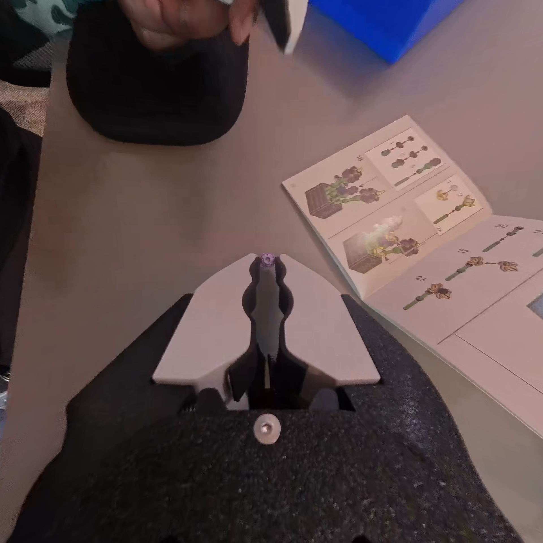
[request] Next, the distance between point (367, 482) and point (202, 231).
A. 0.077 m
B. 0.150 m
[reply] B.
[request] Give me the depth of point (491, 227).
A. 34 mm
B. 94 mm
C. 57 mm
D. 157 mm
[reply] D.
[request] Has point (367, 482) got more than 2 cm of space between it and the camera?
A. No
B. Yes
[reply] B.
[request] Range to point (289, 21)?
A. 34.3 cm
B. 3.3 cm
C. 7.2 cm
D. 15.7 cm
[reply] C.
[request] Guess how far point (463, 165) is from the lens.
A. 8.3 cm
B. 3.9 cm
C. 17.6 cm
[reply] C.
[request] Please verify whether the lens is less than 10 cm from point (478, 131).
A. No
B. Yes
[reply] A.
